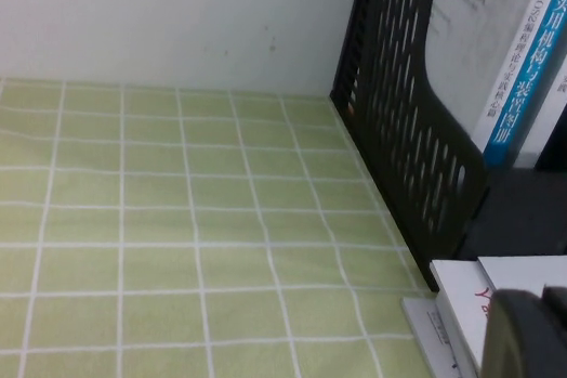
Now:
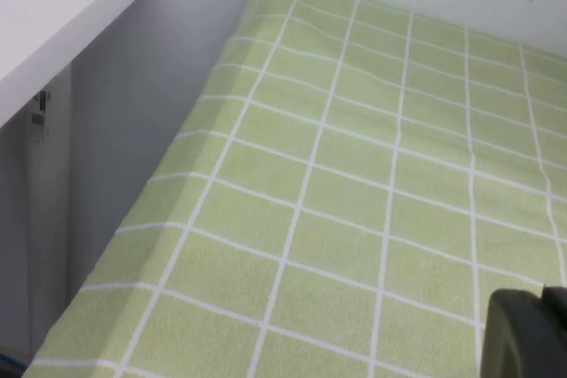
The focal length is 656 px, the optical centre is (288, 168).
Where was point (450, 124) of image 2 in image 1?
[172, 199]
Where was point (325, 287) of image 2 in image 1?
out of view
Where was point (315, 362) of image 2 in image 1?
out of view
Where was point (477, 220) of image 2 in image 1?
[206, 295]
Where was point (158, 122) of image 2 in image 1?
out of view
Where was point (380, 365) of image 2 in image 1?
out of view
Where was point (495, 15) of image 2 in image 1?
[199, 71]
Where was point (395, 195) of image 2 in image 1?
[125, 298]
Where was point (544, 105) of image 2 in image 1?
[257, 150]
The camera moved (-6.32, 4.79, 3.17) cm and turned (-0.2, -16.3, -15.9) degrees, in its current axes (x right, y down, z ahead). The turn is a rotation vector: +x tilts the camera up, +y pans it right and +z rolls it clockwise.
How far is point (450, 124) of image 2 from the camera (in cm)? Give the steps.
In image 1: (172, 199)
Lens distortion: small
Without the rotation = (172, 199) rotated by (0.2, 16.3, 15.9) degrees = (354, 190)
Disparity in x = 354 - 450 = -96 px
Pixels from centre = 354 - 288 = 66 px
Depth = (focal length * move right - pixels from centre * move ahead) / disparity = (656 * (-6.32) - 66 * 3.17) / (-96) = (-4145.92 - 209.22) / (-96) = -4355.14 / (-96) = 45.4 cm
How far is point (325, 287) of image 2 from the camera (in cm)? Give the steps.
In image 1: out of view, so can't triangulate
Depth ~ 31.2 cm
